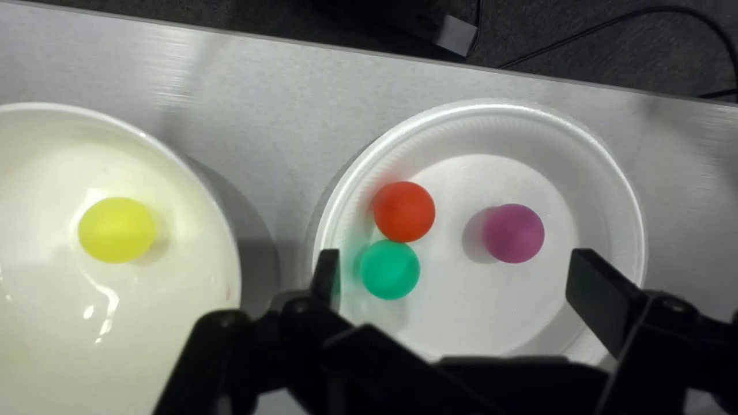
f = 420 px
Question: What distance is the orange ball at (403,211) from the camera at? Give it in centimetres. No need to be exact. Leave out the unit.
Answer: 27

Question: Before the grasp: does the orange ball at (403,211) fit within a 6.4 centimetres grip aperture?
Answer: yes

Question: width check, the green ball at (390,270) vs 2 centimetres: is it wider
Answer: yes

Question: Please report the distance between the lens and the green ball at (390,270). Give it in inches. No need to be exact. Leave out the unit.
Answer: 11

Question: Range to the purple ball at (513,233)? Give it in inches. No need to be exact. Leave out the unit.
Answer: 11

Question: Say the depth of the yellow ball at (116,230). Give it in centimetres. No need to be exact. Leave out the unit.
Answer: 25

